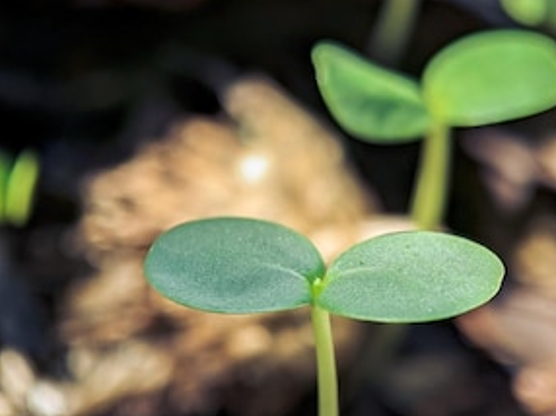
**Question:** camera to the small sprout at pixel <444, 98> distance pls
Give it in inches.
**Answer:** Looks like 10.4 in.

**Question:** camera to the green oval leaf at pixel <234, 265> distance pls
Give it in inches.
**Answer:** Looks like 8.6 in.

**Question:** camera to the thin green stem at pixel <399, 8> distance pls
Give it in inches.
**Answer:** Looks like 12.2 in.

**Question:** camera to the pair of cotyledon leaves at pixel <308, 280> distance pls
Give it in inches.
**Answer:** Looks like 8.6 in.

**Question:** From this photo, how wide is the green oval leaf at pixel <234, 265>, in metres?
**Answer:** Around 0.010 m across.

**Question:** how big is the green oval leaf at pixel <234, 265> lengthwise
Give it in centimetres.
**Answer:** It's 2.0 cm long.

